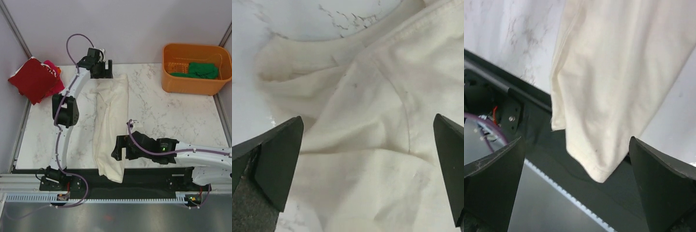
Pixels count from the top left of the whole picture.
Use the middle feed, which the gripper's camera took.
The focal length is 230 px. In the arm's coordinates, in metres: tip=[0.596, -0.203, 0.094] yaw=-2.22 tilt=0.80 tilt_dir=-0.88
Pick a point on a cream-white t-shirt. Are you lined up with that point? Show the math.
Cream-white t-shirt: pixel (413, 104)
Spot straight below the gripper: (350, 104)
Error right in the image ≈ 0.067 m
Error up in the image ≈ -0.002 m
Image right, in the arm's axes = (cos(yaw), sin(yaw)) = (cos(-2.22), sin(-2.22)) = (-0.605, -0.797)
Image up, in the arm's axes = (-sin(yaw), cos(yaw)) = (0.797, -0.605)
Move = error right * image right + error up * image up = 0.067 * (-0.605, -0.797) + (-0.002) * (0.797, -0.605) = (-0.042, -0.052) m
Goal = tip + move = (0.596, -0.203) + (-0.042, -0.052) = (0.554, -0.255) m
Distance to move = sqrt((-0.042)^2 + (-0.052)^2) = 0.067 m
Lined up (within 0.02 m)? 0.067 >= 0.02, so no
